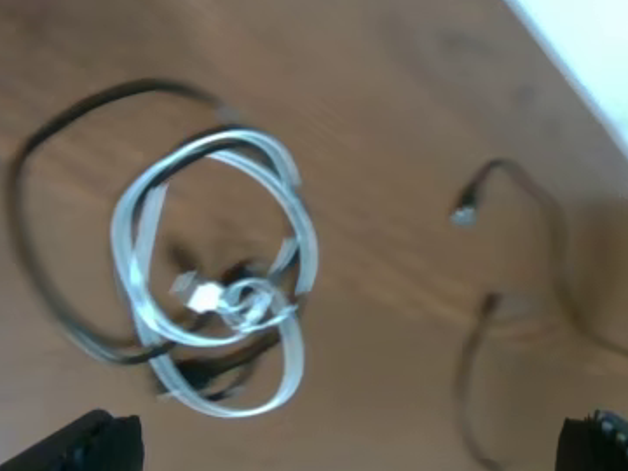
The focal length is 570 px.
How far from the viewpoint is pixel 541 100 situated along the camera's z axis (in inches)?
25.21

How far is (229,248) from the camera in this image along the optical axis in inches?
13.79

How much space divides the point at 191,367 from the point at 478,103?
37.6cm

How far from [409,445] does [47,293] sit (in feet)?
1.07

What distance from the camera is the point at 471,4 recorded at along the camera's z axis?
1.756ft

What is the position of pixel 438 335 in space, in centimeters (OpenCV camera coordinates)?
(11.3, 9.0, 50.4)

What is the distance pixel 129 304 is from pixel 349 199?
18.0 centimetres

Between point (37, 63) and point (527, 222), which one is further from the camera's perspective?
point (527, 222)

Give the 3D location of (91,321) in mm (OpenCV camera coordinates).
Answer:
(-112, 44, 294)

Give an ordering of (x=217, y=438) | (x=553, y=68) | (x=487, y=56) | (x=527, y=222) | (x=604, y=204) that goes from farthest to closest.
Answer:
(x=604, y=204)
(x=553, y=68)
(x=527, y=222)
(x=487, y=56)
(x=217, y=438)

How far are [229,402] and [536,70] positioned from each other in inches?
19.95

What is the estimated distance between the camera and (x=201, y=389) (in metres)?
0.34

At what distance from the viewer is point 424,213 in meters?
0.49

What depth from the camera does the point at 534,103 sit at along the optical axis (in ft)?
2.07

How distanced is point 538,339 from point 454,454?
19.5 centimetres

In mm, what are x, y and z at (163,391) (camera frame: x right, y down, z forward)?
(-83, 87, 321)

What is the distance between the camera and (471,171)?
0.54 meters

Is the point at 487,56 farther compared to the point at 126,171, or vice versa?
the point at 487,56

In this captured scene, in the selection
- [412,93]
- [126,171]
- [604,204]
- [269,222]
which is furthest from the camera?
[604,204]

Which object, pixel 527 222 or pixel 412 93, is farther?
pixel 527 222

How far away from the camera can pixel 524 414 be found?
62.4 cm

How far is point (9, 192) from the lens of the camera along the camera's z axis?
0.27 meters

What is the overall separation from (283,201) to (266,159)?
1.19 inches
